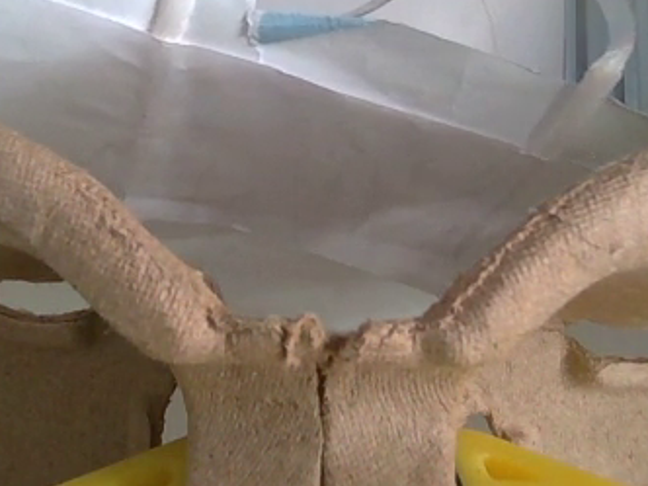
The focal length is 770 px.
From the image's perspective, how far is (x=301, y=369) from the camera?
66 mm

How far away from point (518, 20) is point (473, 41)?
46mm

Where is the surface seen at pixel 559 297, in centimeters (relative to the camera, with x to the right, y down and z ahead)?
(2.0, 0.5, 6.8)

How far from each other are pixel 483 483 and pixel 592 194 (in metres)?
0.03

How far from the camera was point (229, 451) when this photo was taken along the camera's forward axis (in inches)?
2.70

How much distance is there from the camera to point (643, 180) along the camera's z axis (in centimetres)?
6.6

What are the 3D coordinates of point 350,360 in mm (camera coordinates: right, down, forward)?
(2, 10, 66)

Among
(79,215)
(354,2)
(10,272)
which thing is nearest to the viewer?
(79,215)

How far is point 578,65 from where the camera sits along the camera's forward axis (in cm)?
50.5

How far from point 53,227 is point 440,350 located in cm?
3.5

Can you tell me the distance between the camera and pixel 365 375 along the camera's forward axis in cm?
6.7

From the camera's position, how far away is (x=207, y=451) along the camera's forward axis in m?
0.07

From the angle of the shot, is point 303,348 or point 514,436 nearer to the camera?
point 303,348

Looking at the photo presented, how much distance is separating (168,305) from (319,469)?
1.9 centimetres

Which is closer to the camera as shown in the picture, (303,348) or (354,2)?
(303,348)

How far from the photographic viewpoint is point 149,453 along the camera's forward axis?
85 mm

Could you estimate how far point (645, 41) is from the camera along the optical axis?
536 millimetres

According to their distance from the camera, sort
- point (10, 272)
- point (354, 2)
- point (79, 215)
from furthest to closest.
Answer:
point (354, 2)
point (10, 272)
point (79, 215)

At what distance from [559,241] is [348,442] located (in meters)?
0.03

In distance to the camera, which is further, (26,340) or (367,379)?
(26,340)

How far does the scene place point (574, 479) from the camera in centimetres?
7.8

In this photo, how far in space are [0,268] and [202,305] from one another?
37 millimetres

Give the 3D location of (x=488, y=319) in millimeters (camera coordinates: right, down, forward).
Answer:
(14, 6, 65)
